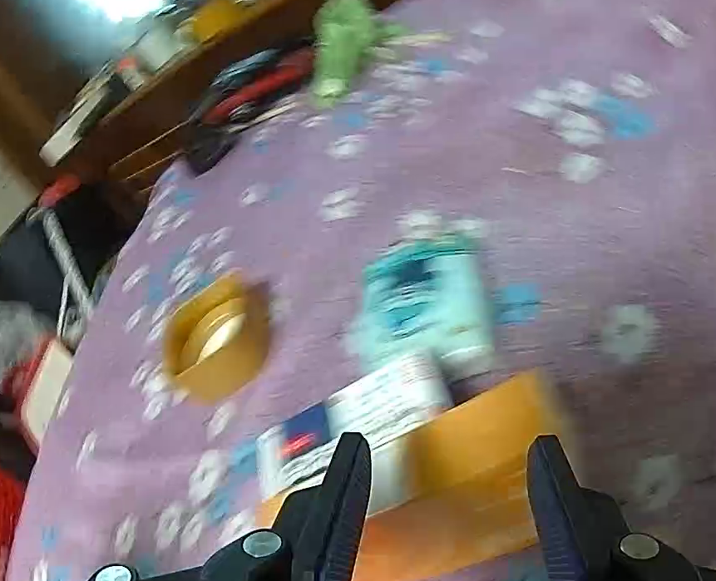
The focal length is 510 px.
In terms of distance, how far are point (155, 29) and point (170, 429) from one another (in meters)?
0.920

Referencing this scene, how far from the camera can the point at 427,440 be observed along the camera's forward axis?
0.480ft

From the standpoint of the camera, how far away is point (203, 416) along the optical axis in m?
0.287

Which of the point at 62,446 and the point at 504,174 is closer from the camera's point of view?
the point at 504,174

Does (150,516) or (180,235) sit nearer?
(150,516)

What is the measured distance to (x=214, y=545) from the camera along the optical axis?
0.224m

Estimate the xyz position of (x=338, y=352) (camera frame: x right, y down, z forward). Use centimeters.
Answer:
(-1.0, 3.1, 25.7)

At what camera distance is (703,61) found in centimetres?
24.5

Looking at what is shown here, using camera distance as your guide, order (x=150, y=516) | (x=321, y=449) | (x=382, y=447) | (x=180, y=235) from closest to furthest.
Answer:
(x=382, y=447) < (x=321, y=449) < (x=150, y=516) < (x=180, y=235)

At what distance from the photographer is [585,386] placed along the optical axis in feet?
0.569

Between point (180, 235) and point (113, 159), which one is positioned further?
point (113, 159)

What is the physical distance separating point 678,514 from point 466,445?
0.074 meters

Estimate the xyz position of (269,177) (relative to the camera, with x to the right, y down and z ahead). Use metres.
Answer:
(-0.080, -0.099, 0.441)

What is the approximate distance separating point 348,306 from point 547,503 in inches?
7.55

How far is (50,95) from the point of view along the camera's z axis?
111.8 cm

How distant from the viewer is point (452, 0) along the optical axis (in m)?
0.520

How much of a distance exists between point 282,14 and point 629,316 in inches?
29.85

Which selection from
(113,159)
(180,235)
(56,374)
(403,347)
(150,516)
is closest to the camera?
(403,347)

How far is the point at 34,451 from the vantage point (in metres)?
0.885

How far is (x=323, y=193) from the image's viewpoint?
14.44 inches

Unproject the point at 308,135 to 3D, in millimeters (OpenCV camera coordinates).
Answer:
(-48, -141, 453)

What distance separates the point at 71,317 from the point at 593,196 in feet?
3.669

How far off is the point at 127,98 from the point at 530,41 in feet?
2.895
